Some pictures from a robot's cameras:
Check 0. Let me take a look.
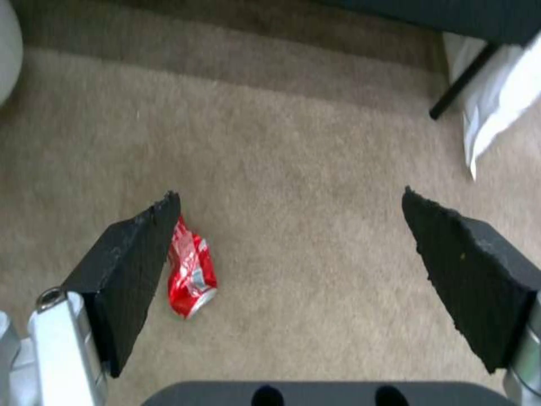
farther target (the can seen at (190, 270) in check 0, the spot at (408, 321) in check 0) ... spot at (408, 321) in check 0
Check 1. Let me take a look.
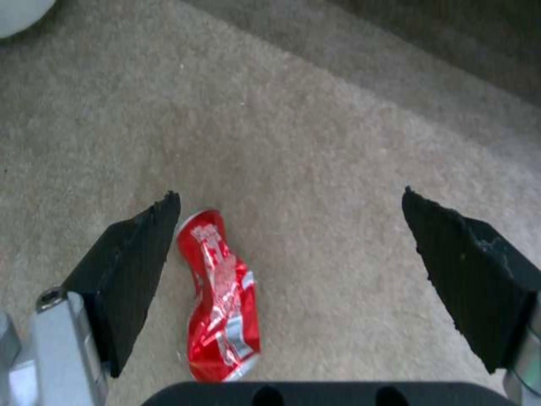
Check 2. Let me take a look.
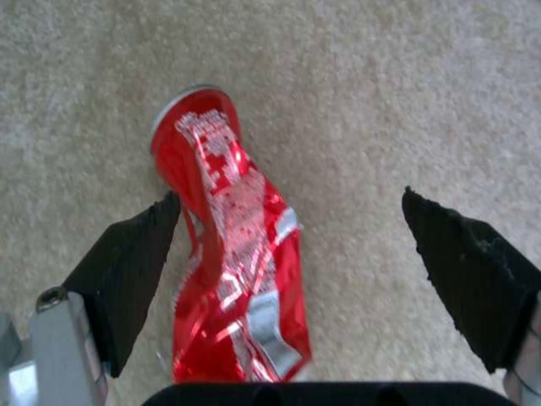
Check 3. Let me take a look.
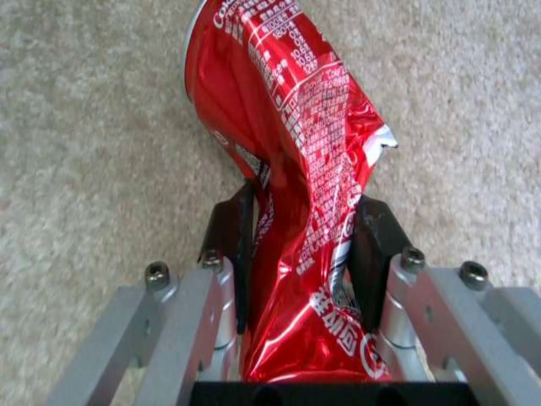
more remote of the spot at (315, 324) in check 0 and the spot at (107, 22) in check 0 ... spot at (107, 22) in check 0
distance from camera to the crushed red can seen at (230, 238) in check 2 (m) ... 0.127
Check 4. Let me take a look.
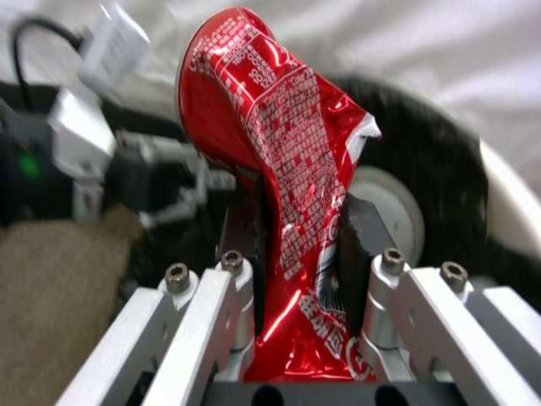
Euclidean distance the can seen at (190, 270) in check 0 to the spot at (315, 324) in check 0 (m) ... 0.219
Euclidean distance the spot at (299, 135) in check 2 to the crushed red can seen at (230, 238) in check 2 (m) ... 0.101
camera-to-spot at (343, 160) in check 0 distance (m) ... 0.582
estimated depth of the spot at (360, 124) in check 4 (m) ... 0.114
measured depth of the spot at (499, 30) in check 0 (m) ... 0.470
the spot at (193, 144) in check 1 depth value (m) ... 0.346
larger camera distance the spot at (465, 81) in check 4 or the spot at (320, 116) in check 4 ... spot at (465, 81) in check 4
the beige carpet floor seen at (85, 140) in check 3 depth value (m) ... 0.126
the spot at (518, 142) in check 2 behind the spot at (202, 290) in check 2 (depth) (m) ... 0.128
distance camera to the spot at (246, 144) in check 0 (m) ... 0.547
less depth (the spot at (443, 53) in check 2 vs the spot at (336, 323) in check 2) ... spot at (336, 323) in check 2
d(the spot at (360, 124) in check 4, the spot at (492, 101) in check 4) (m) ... 0.135
